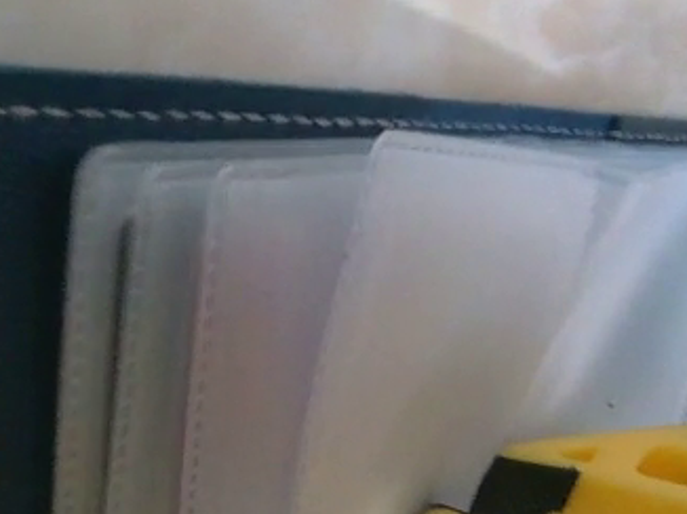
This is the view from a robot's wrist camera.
Prompt: Is the spot at (540, 274) nearer than 20 cm to the camera or not? Return a boolean.
Response: True

Prompt: Which is closer to the camera if you compare the spot at (508, 62) and the spot at (620, 140)?
Response: The spot at (508, 62) is in front.

Prompt: how much farther is the spot at (504, 116) compared to the spot at (49, 384)
Give it in centimetres.
Response: Roughly 4.2 cm.

Prompt: Quick one: depth of the spot at (567, 268)? Give it in centimetres.
Response: Depth: 12.7 cm.

Prompt: Camera distance of the spot at (312, 32)? Give it in centimetres.
Response: The spot at (312, 32) sits about 9.1 cm away.

Prompt: How far would I have to move to get from the spot at (620, 140) to the spot at (504, 116) in a straight line? Give it in centimetres.
Response: Best guess: 3.2 cm.

